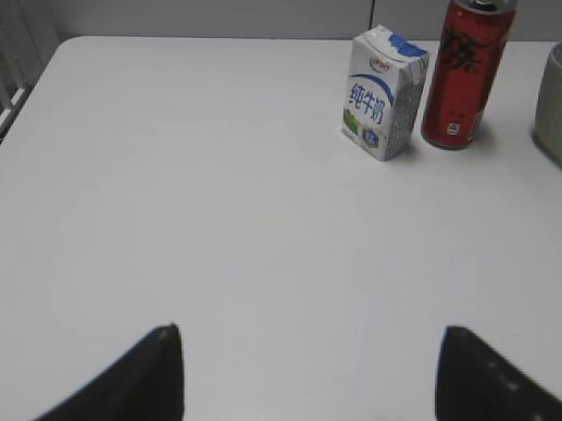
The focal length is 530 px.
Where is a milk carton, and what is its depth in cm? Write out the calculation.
Position in the image: (387, 65)
Endpoints: (370, 153), (394, 34)
Size in the image = √((394 - 370)² + (153 - 34)²) = 121 px
Physical size ≈ 10.8 cm
Distance from the camera = focal length · physical size / size in the image = 530 · 10.8 / 121 = 47.3 cm
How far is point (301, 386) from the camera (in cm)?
35.2
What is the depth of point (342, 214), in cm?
46.2
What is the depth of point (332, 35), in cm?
68.3
